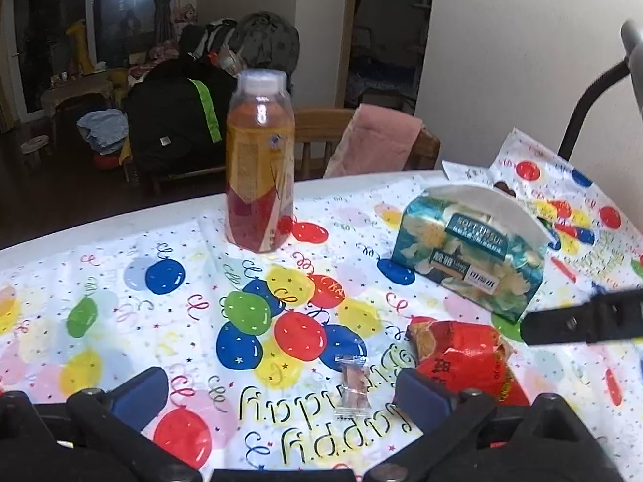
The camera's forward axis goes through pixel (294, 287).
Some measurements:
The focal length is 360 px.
where is the juice bottle relative to the camera? answer as x, y, z in centimeters, using x right, y down, z forward.
(-2.2, -11.4, 31.5)
